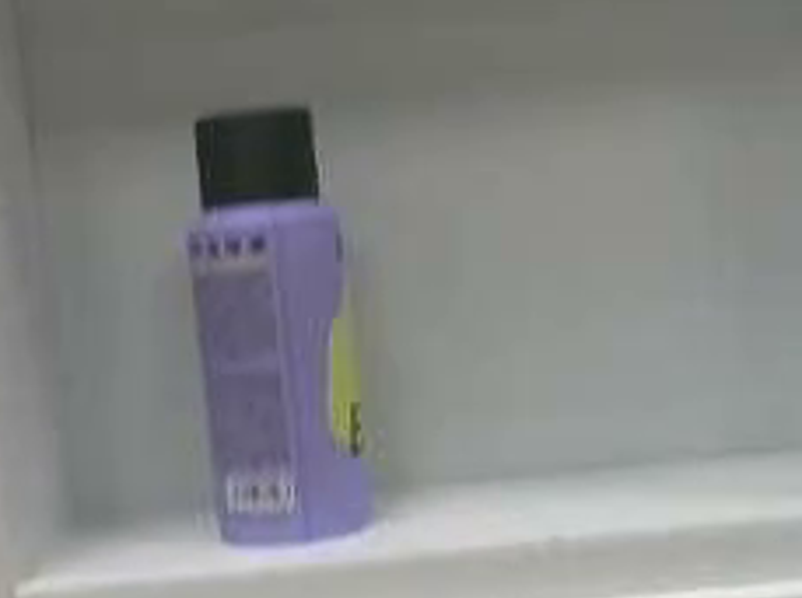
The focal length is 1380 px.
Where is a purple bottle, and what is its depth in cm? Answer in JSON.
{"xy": [264, 250], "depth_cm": 38.2}
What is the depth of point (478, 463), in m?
0.456
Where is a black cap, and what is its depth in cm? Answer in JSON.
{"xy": [257, 155], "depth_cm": 38.6}
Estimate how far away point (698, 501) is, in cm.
37.9
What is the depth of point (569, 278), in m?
0.449
